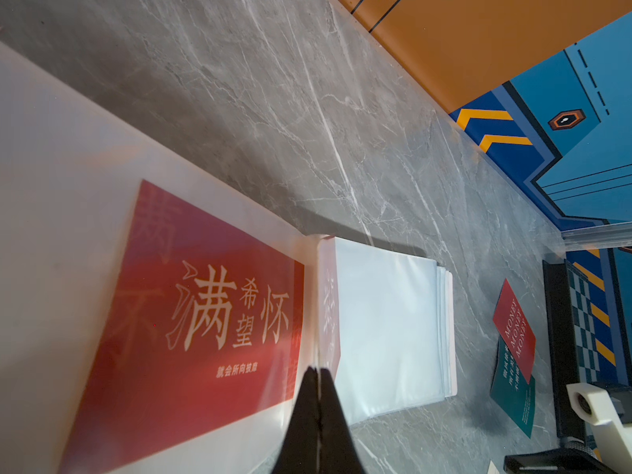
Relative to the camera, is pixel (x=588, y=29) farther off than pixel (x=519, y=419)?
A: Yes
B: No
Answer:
B
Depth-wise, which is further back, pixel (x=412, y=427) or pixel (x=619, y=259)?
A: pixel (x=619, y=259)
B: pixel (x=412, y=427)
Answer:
A
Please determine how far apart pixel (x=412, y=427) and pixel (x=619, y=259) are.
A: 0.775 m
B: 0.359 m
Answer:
A
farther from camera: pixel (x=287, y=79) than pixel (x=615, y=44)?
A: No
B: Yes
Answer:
A
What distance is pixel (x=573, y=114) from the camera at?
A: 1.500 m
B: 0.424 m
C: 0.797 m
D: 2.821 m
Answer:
B
